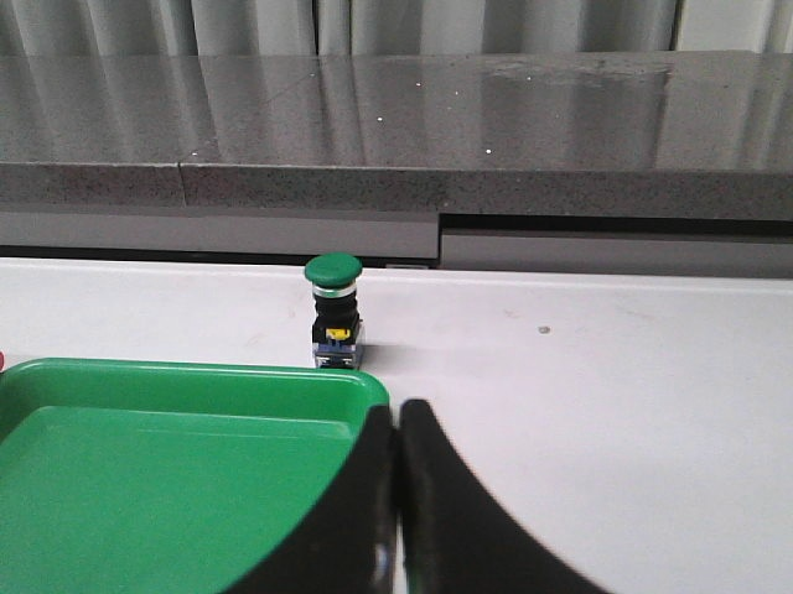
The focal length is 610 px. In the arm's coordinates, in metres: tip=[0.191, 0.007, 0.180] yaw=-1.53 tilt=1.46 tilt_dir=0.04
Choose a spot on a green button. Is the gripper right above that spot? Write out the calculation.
Green button: at (331, 271)
Going straight down, the gripper lands: below the picture
Gap right in the picture ≈ -0.045 m
Gap up in the picture ≈ 0.262 m
Picture right, in the arm's axes = (cos(yaw), sin(yaw)) = (cos(-1.53), sin(-1.53)) = (0.041, -0.999)
Picture up, in the arm's axes = (-sin(yaw), cos(yaw)) = (0.999, 0.041)
Move = gap right × picture right + gap up × picture up = -0.045 × (0.041, -0.999) + 0.262 × (0.999, 0.041) = (0.260, 0.056) m
Target = tip + move = (0.191, 0.007) + (0.260, 0.056) = (0.451, 0.063) m
Distance to move = √(0.260² + 0.056²) = 0.266 m
Lined up (within 0.02 m)? 0.266 ≥ 0.02, so no
